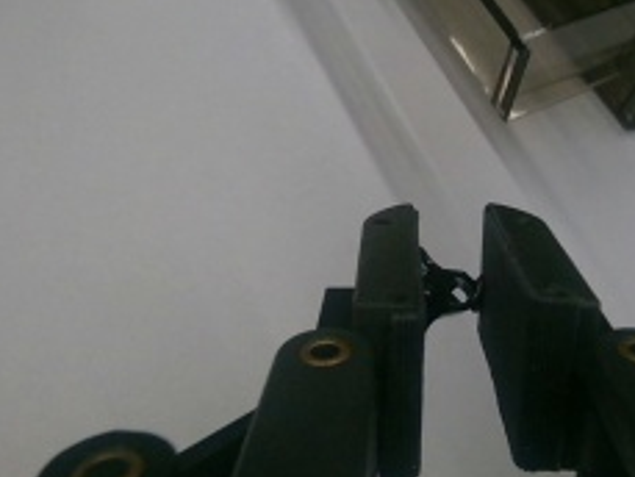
From where this photo was taken, how far away is the spot at (242,350), in centimeters? Reply in plain English. Answer: Depth: 17.7 cm.
If I'm looking through this camera, how far away is the spot at (489,84), in centimeters? Reply in plain English. Answer: That's 17.3 cm.
Which is closer: the spot at (370,117), the spot at (464,389)? Reply in plain English. Answer: Looks like the spot at (464,389).
Which one is closer to the lens, the spot at (306,15) or the spot at (592,284), in this image? Reply in plain English. Answer: The spot at (592,284), it seems.
Looking at this photo, what's the depth of the spot at (375,12), in centimeters? Reply in plain English. Answer: 24.0 cm.
